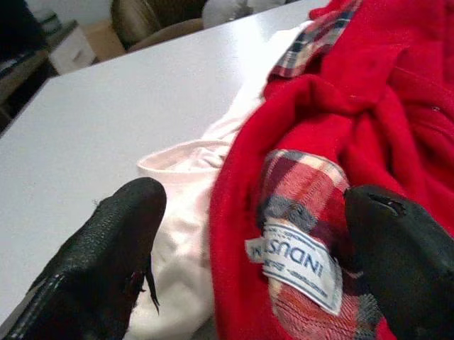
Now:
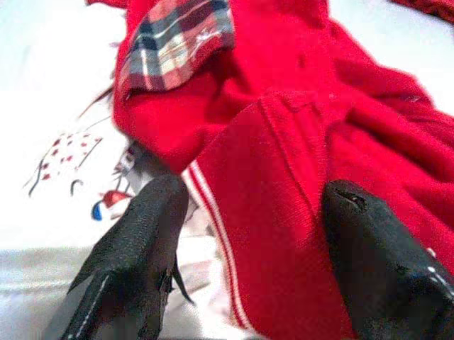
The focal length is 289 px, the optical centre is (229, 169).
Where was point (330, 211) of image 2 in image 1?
on the gripper
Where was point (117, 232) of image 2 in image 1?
on the gripper
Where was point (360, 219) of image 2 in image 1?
on the gripper
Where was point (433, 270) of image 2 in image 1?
on the gripper
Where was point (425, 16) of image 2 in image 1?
out of view
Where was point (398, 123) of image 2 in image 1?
moved
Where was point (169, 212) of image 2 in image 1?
on the gripper
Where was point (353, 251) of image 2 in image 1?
on the gripper
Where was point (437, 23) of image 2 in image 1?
out of view
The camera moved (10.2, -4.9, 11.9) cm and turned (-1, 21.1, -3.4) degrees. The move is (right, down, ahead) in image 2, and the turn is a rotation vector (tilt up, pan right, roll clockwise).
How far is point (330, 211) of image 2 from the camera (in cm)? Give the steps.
Same point in image 1: it moves with the camera, so can't triangulate
Depth by eye ≈ 8.8 cm
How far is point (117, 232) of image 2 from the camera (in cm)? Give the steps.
Same point in image 1: it moves with the camera, so can't triangulate
Depth by eye ≈ 6.7 cm
